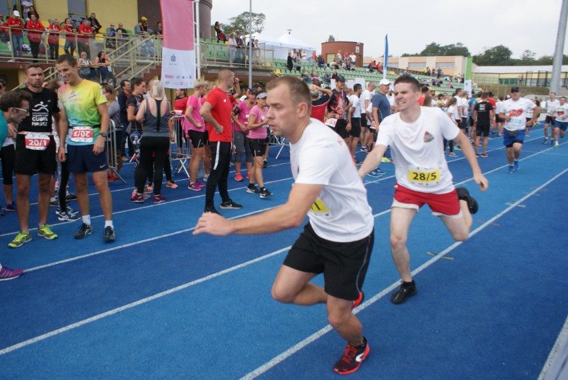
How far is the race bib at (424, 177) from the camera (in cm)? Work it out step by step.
Edges: (408, 177), (440, 176)
Physical span ≈ 31.2 cm
Span in the image = √((440 − 408)² + (177 − 176)²) = 32 px
Focal length ≈ 410 px
Depth = focal length × physical span / span in the image = 410 × 31.2 / 32 = 399.8 cm
